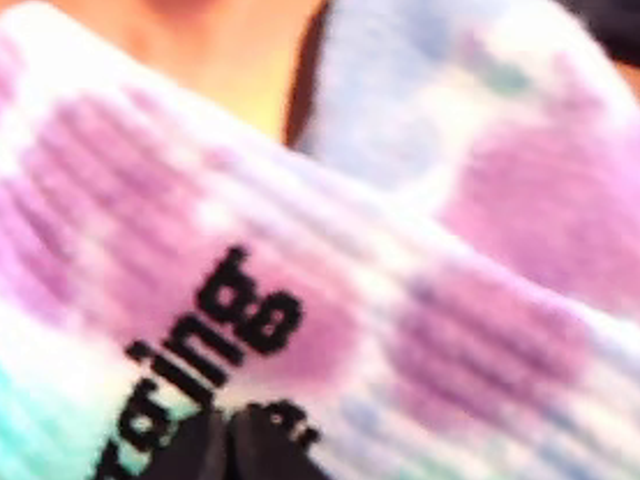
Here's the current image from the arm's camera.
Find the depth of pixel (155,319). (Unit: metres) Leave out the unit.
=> 0.126
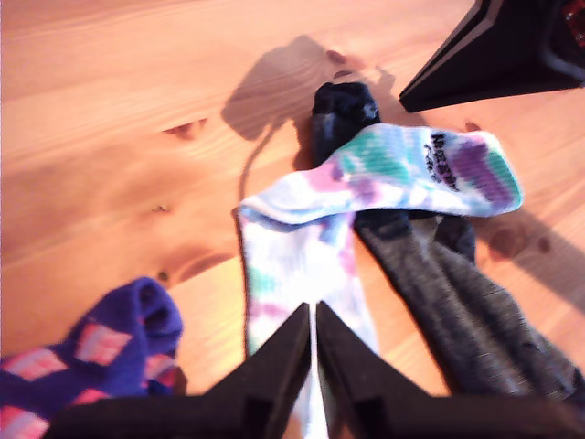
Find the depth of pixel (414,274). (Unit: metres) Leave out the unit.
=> 0.263
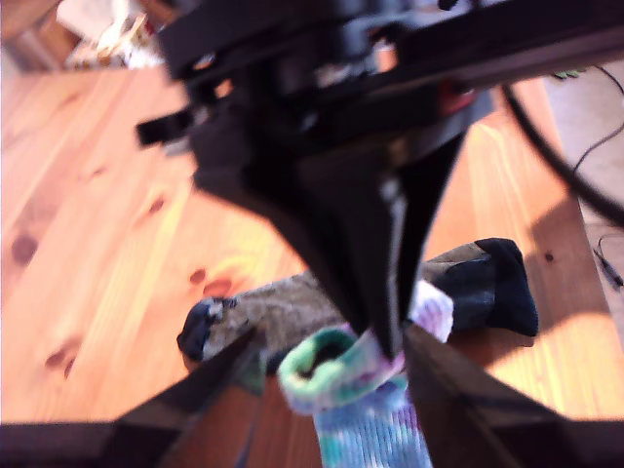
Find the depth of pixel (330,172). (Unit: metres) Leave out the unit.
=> 0.108
